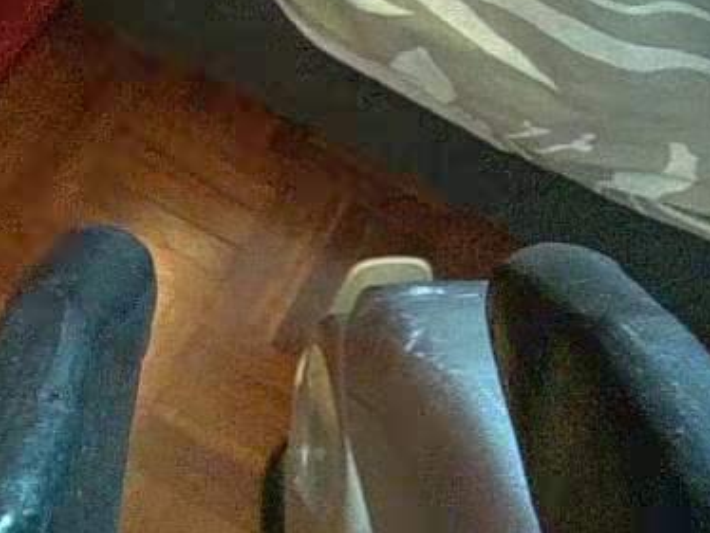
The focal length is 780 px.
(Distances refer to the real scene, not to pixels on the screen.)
### If I drew a straight line from the spot at pixel x=629, y=477 to the spot at pixel x=342, y=10, how long would it be?
Best guess: 0.266 m.

### what depth is the spot at pixel x=37, y=325 at
Somewhere near 0.069 m.

### How far do you reckon the spot at pixel x=655, y=78 is from the spot at pixel x=37, y=325?
Approximately 0.260 m.

